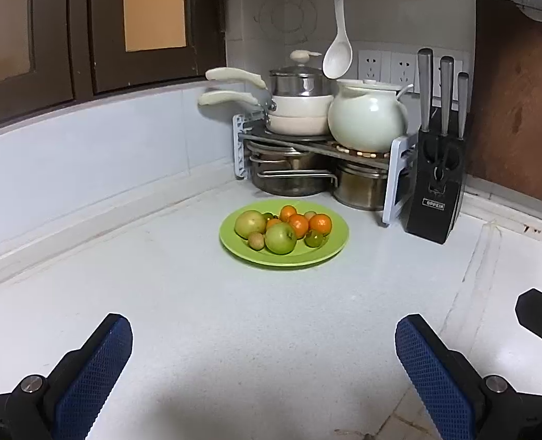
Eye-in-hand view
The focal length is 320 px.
**Question:** How far does the camera sit from the point at x=375, y=66 (millimeters)? No need to be exact.
**Answer:** Depth: 665 mm.

**Question:** How far away does the point at x=324, y=322 sit from the point where this was shot (millimeters)? No need to be exact.
**Answer:** Around 379 mm.

**Question:** Compute the depth of the point at x=292, y=111 in camera coordinates. Use millimeters. No need to be exact.
**Answer:** Maybe 649 mm.

**Question:** how far is it the point at x=324, y=322 to the point at x=497, y=108
Use millimeters. No need to be exact.
**Answer:** Best guess: 533 mm.

